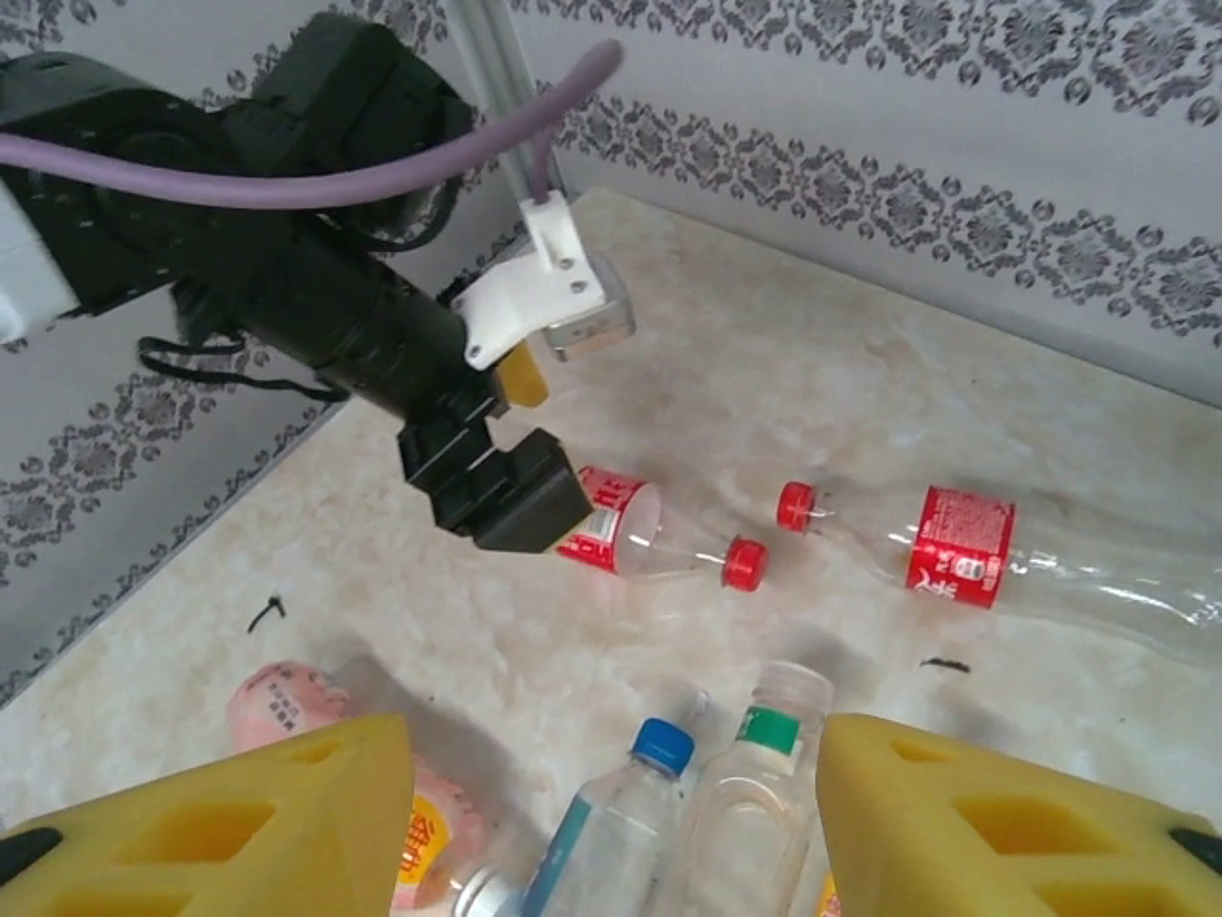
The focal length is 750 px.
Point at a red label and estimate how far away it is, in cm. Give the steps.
Position in the image: (961, 549)
Endpoints: (949, 599), (973, 494)
Span in pixels = sqrt((973 - 949)**2 + (599 - 494)**2) = 108 px
Real span ~ 5.8 cm
Depth = focal length * real span / span in pixels = 750 * 5.8 / 108 = 40.3 cm
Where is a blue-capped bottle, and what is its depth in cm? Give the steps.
Position in the image: (600, 870)
Endpoints: (571, 806), (666, 854)
Span in pixels = sqrt((666 - 571)**2 + (854 - 806)**2) = 106 px
Real span ~ 5.4 cm
Depth = focal length * real span / span in pixels = 750 * 5.4 / 106 = 38.2 cm
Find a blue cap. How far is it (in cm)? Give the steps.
Position in the image: (663, 744)
Endpoints: (638, 732), (690, 757)
Span in pixels = sqrt((690 - 638)**2 + (757 - 732)**2) = 58 px
Real span ~ 3.0 cm
Depth = focal length * real span / span in pixels = 750 * 3.0 / 58 = 38.8 cm
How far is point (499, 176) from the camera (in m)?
0.766
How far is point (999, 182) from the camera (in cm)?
47.1
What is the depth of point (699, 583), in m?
0.485
